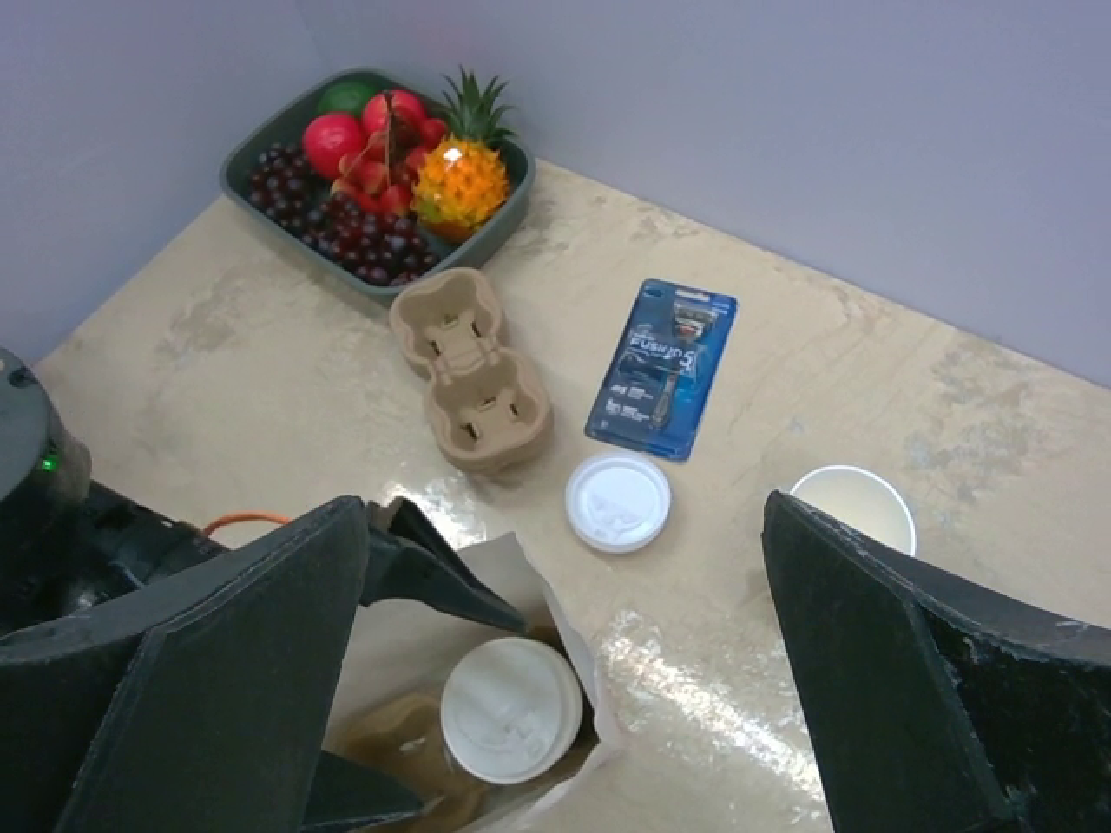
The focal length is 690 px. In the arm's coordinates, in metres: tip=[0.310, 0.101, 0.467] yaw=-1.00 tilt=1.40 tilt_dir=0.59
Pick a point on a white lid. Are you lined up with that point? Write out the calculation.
White lid: at (511, 710)
Where the gripper would land if it went straight down: (632, 730)
Error right in the picture: about -0.071 m
Error up in the picture: about -0.002 m
Picture right, in the arm's axes = (cos(yaw), sin(yaw)) = (cos(-1.00), sin(-1.00)) = (0.540, -0.841)
Picture up, in the arm's axes = (-sin(yaw), cos(yaw)) = (0.841, 0.540)
Move = error right * picture right + error up * picture up = -0.071 * (0.540, -0.841) + (-0.002) * (0.841, 0.540) = (-0.040, 0.059) m
Target = tip + move = (0.310, 0.101) + (-0.040, 0.059) = (0.270, 0.160) m
Length of the move = sqrt((-0.040)^2 + 0.059^2) = 0.071 m
Lined up (within 0.02 m)? 0.071 >= 0.02, so no
